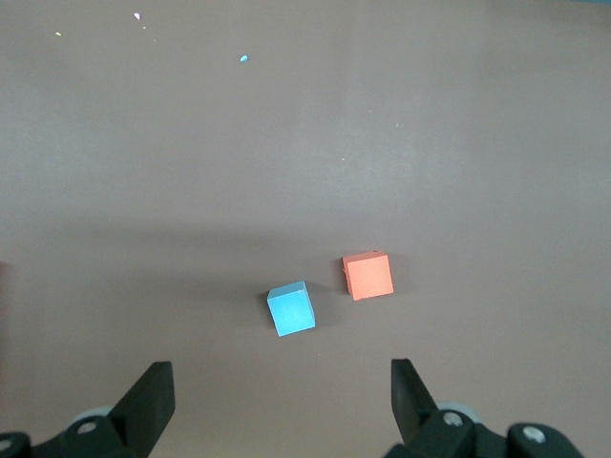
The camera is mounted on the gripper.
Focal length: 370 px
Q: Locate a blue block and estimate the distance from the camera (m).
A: <291, 309>, 0.559 metres
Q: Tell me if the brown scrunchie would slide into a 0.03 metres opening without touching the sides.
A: This image doesn't seem to have a brown scrunchie in it.
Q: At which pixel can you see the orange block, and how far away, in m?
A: <368, 274>, 0.553 metres
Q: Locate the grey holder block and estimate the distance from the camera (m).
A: This image doesn't seem to have a grey holder block in it.
